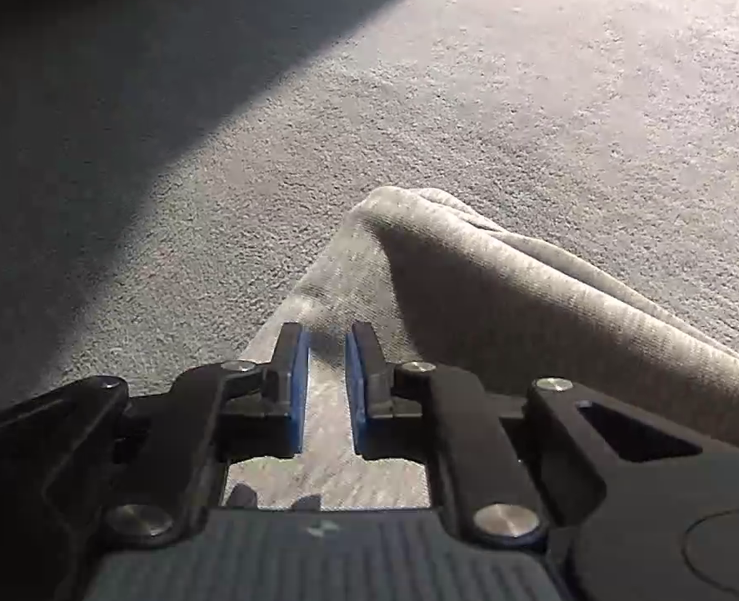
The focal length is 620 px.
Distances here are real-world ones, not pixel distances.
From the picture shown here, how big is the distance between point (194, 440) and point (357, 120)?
0.829 ft

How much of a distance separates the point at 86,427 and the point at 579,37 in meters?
0.358

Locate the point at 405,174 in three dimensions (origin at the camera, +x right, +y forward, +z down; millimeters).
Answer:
(17, 283, -57)

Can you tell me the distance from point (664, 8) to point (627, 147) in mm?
159

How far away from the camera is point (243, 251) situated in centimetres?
26.1

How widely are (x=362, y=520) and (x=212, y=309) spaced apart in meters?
0.192

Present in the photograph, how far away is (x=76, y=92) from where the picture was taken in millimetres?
332

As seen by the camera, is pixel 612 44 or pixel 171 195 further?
pixel 612 44

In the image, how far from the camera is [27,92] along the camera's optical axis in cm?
33.6

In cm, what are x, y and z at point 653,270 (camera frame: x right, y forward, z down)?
(12.1, 24.7, -0.9)

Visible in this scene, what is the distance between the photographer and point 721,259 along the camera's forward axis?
24.9 centimetres

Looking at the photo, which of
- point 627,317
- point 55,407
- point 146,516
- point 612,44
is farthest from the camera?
point 612,44

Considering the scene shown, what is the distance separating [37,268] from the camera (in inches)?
10.15

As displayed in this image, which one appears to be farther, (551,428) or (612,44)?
(612,44)

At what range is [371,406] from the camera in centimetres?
9.8

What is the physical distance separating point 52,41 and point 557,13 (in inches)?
13.71

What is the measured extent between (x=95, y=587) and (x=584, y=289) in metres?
0.152

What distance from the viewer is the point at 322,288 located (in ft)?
0.681

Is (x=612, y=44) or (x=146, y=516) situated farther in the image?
(x=612, y=44)

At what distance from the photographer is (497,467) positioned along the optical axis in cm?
7.2

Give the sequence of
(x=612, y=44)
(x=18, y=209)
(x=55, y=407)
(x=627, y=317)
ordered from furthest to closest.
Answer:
(x=612, y=44)
(x=18, y=209)
(x=627, y=317)
(x=55, y=407)

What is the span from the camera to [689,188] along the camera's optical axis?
0.893ft

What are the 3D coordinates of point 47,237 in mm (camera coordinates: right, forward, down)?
(-152, 268, -26)
